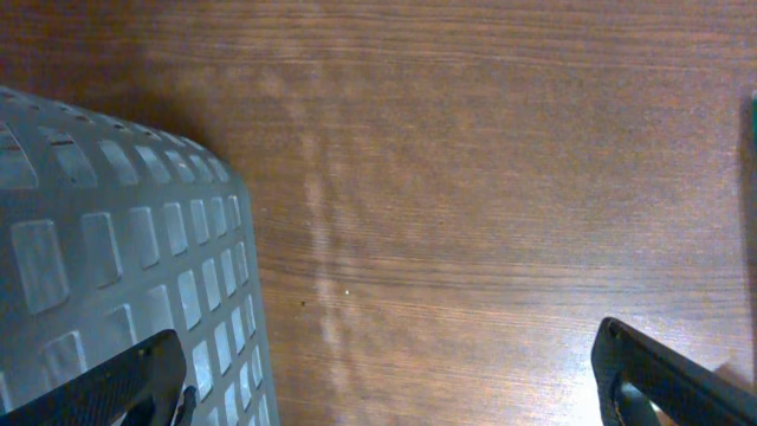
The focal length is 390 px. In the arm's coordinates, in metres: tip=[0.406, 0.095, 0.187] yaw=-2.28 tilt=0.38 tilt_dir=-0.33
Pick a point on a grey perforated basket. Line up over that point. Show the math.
Grey perforated basket: pixel (130, 262)
Going straight down, the gripper lands at: (415, 231)
Gap right in the image ≈ -0.104 m
Gap up in the image ≈ 0.009 m (measured in the arm's xy plane; from this camera angle, the point appears below the landing spot)
Image right, in the arm's axes = (cos(yaw), sin(yaw)) = (cos(-2.28), sin(-2.28)) = (-0.651, -0.759)
Image up, in the arm's axes = (-sin(yaw), cos(yaw)) = (0.759, -0.651)
Move = gap right × image right + gap up × image up = -0.104 × (-0.651, -0.759) + 0.009 × (0.759, -0.651) = (0.075, 0.073) m
Goal = tip + move = (0.406, 0.095) + (0.075, 0.073) = (0.481, 0.168) m
Length of the move = √(0.075² + 0.073²) = 0.105 m
Lined up before the move (within 0.02 m)? 0.105 ≥ 0.02, so no
